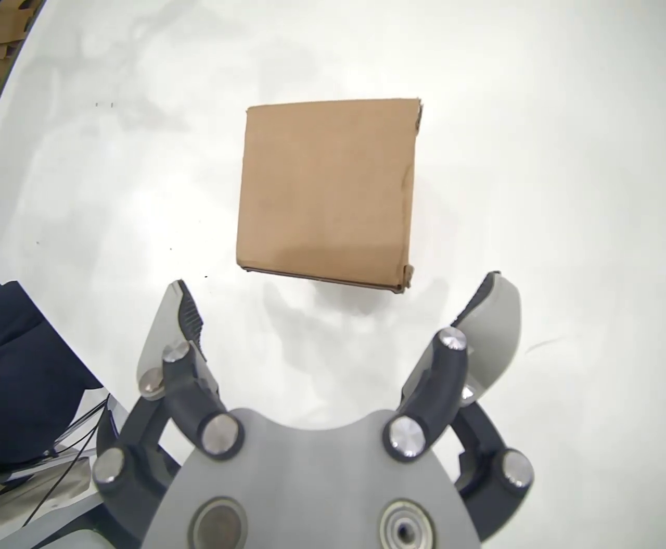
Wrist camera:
distance from the carton @ (328,191) to the white table @ (520,129)? Use inches.
6.3
How far off is the white table @ (520,129) from whoever took this picture? Use inches.
6.3
So is the carton @ (328,191) further from the camera than 2.8 inches, would you say?
Yes
Please give distance of the point at (307,12) from the point at (162,210). Use inches.
8.2
Estimate the distance from the camera to the point at (307,12). Use inches.
7.3
What margin of depth does the point at (143,133) have over the point at (179,387)? Use inches.
6.0
Where along the depth axis is the point at (502,249), counting from the camera? Use inches.
6.6
Is it the point at (506,386) or the point at (144,248) that's farther from the camera?
point at (144,248)
